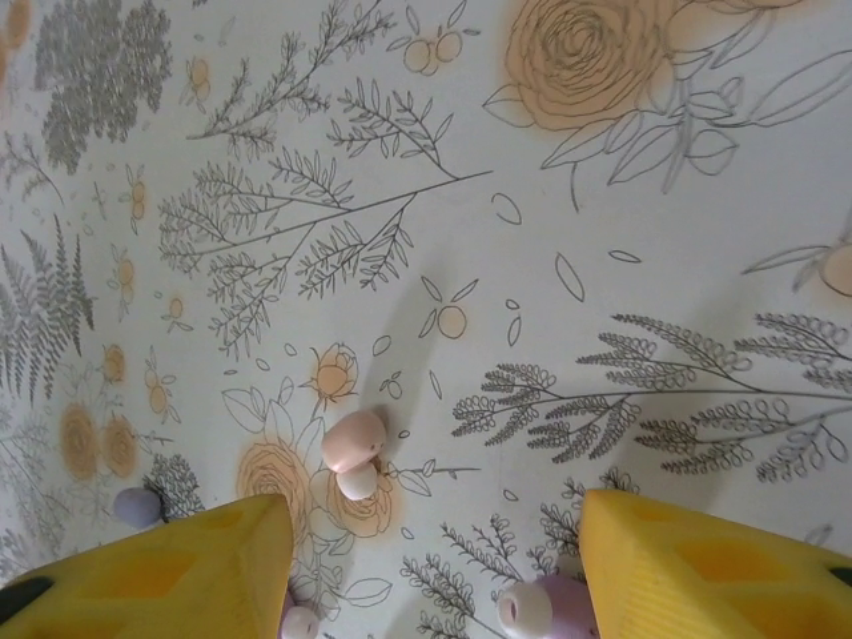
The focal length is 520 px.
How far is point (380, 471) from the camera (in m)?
0.160
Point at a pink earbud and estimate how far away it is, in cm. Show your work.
Pixel: (356, 438)
Edges: (322, 448), (373, 457)
Span in the image = √((373 - 322)² + (457 - 448)²) = 52 px
Physical span ≈ 1.5 cm
Depth = focal length · physical span / span in the image = 520 · 1.5 / 52 = 15.0 cm
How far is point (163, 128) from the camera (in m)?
0.219
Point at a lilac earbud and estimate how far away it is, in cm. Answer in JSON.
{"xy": [549, 606], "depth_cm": 11.9}
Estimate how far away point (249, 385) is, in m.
0.192
